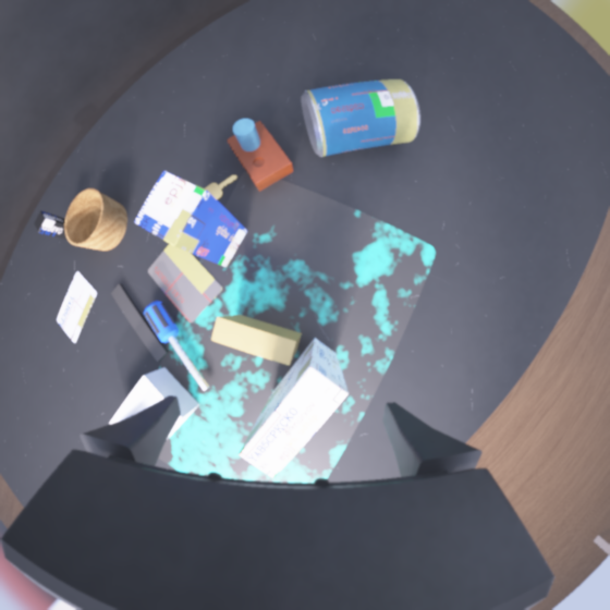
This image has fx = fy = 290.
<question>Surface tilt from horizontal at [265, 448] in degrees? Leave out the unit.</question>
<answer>0</answer>
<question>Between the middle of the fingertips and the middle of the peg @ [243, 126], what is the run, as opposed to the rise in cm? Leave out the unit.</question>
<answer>23.4</answer>
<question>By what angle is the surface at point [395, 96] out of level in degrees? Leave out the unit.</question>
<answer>10</answer>
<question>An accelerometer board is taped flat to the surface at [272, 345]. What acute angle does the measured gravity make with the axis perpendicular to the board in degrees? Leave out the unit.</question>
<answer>0</answer>
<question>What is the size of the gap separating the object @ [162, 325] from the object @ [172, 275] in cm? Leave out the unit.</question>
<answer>1.0</answer>
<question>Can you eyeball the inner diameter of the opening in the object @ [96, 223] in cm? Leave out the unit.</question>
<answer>6.5</answer>
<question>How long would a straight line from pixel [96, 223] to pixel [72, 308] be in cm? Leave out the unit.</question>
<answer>12.3</answer>
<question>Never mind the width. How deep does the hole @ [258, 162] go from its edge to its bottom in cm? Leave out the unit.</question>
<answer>0.4</answer>
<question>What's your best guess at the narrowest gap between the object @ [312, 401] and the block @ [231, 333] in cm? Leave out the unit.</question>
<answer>0.6</answer>
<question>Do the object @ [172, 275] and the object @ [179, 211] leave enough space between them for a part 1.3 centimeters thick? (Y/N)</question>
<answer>N.</answer>
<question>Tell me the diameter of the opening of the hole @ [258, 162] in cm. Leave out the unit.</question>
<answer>1.2</answer>
